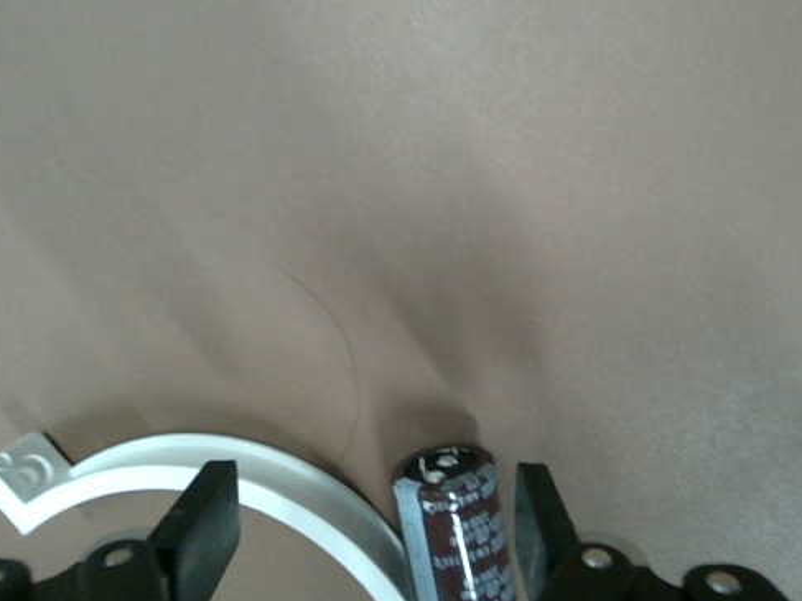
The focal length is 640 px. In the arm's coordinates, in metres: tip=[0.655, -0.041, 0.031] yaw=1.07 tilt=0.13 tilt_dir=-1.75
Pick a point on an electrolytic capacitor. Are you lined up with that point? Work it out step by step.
Electrolytic capacitor: at (458, 542)
Where the gripper would land: (391, 466)
Offset right in the image ≈ 0.021 m
Offset up in the image ≈ -0.014 m
Image right, in the arm's axes = (cos(yaw), sin(yaw)) = (cos(1.07), sin(1.07)) = (0.480, 0.877)
Image up, in the arm's axes = (-sin(yaw), cos(yaw)) = (-0.877, 0.480)
Move = offset right · image right + offset up · image up = 0.021 · (0.480, 0.877) + (-0.014) · (-0.877, 0.480) = (0.022, 0.012) m
Goal = tip + move = (0.655, -0.041) + (0.022, 0.012) = (0.677, -0.029) m
Distance to move = √(0.022² + 0.012²) = 0.025 m
Lined up (within 0.02 m)? 0.025 ≥ 0.02, so no
